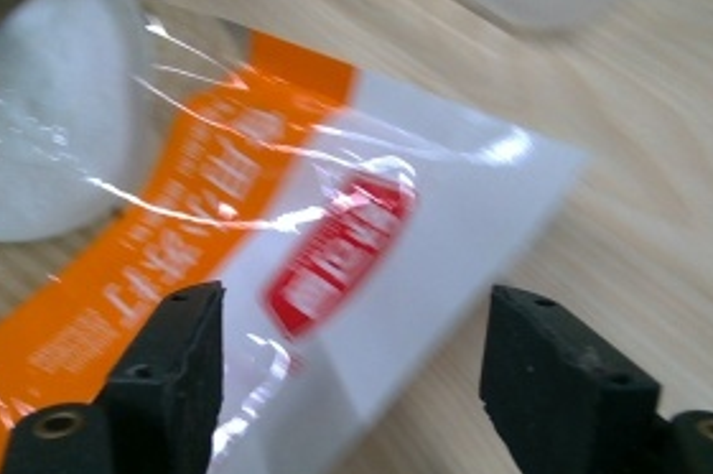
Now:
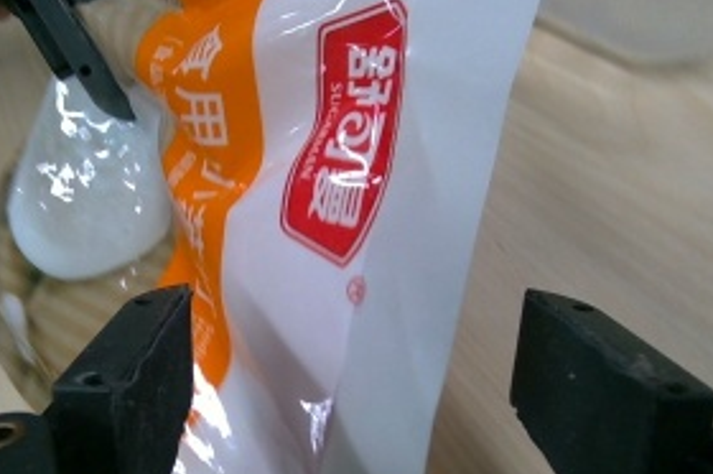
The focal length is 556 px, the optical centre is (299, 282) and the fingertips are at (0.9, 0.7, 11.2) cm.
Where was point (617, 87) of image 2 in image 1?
[502, 50]
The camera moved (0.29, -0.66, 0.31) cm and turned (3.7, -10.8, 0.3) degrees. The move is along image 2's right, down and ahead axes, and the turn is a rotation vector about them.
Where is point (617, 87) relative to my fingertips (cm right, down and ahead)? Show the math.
Same point in image 1: (502, 50)
Lens distortion: small, but there's too little parallax to triangulate reliably
Estimated depth ≈ 17.3 cm
Right of the camera = (x - centre x) · depth / focal length = (617 - 299) · 17.3 / 556 = 9.9 cm
Down from the camera = (y - centre y) · depth / focal length = (87 - 282) · 17.3 / 556 = -6.1 cm
Offset = (right, down, depth) - fingertips = (9.9, -6.1, 17.3) - (0.9, 0.7, 11.2) = (9.0, -6.8, 6.1) cm
Between the fingers? no
